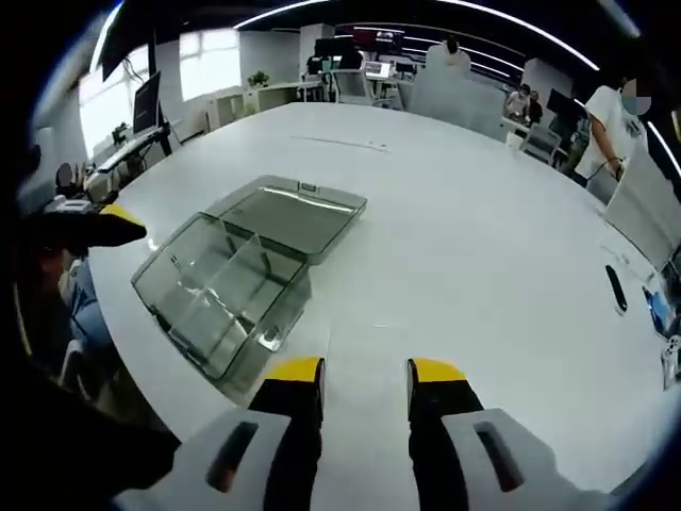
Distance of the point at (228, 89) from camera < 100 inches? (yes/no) No
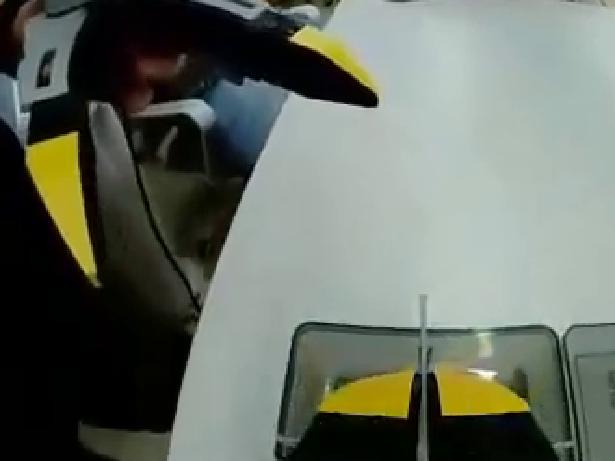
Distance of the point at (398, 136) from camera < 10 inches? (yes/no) No
